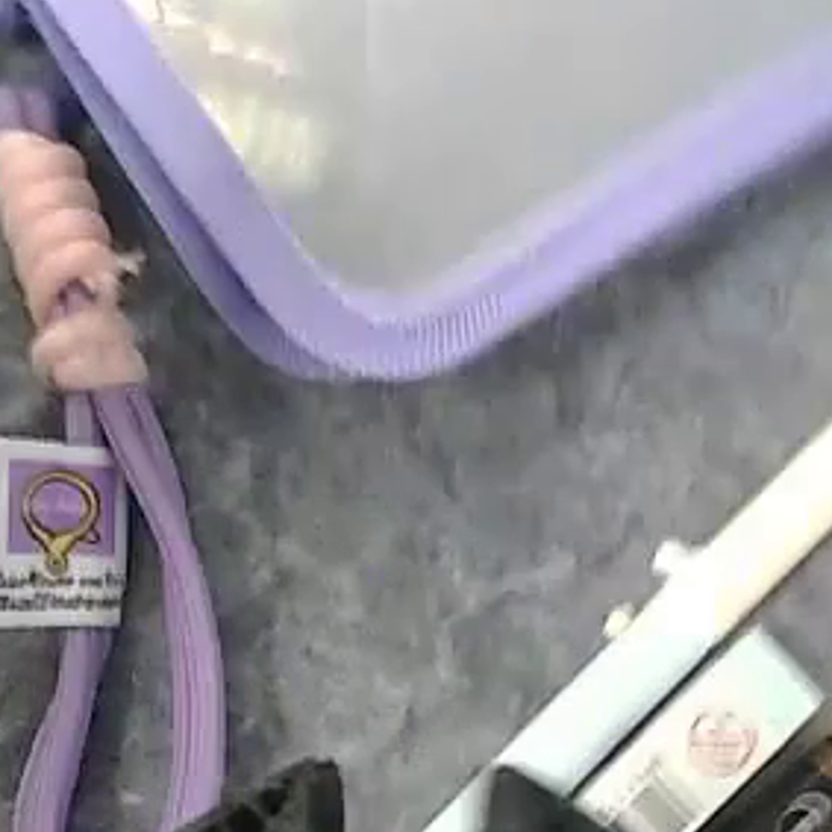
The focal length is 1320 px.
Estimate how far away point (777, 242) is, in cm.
22.6
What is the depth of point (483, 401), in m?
0.221
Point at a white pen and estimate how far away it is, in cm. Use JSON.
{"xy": [730, 574], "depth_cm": 21.1}
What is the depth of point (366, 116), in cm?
22.5
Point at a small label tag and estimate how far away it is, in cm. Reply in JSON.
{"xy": [42, 507], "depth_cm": 21.6}
